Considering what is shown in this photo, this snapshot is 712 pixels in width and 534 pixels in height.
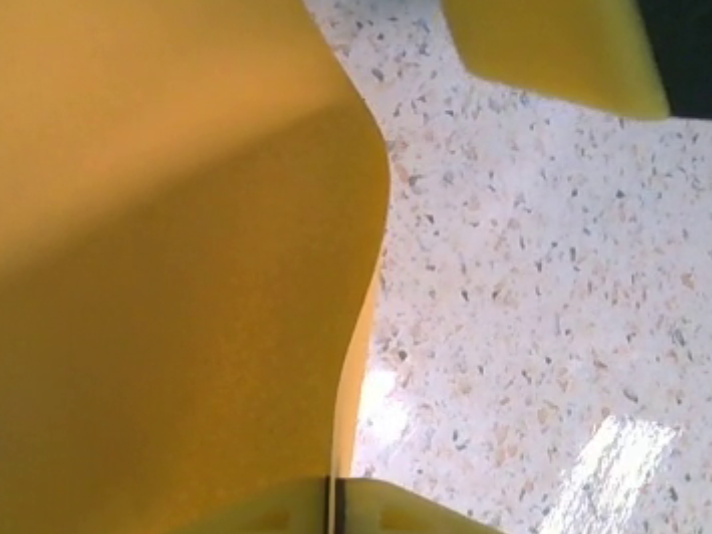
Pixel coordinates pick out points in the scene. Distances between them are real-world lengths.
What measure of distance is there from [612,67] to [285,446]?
84 mm

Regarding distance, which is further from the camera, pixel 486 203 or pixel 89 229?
pixel 486 203

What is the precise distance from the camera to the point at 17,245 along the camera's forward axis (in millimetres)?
119

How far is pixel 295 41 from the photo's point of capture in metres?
0.155

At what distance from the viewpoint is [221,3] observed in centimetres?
14.5

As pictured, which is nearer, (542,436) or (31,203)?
(31,203)

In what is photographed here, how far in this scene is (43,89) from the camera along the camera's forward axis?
12.4cm

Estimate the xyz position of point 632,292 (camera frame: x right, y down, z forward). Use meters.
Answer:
(0.073, 0.006, 0.210)

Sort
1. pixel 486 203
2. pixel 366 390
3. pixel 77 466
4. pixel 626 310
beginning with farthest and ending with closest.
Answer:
pixel 626 310
pixel 486 203
pixel 366 390
pixel 77 466

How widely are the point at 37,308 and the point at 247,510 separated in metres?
0.058

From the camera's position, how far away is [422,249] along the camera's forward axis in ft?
0.563

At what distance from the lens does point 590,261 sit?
0.202 meters

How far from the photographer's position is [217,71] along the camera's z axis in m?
0.142

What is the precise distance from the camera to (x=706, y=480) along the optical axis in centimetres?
21.9

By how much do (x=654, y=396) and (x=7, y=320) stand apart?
0.538 ft

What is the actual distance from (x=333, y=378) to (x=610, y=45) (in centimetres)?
8.2

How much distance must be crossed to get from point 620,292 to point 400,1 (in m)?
0.095

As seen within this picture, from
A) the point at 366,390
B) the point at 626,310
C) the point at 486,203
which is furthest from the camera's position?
the point at 626,310

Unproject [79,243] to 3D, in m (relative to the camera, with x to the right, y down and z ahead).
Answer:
(-0.045, -0.004, 0.124)

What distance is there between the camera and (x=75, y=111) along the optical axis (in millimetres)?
126

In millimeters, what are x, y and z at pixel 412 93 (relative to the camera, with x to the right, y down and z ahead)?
(12, -39, 174)

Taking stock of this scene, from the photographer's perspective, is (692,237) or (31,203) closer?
(31,203)
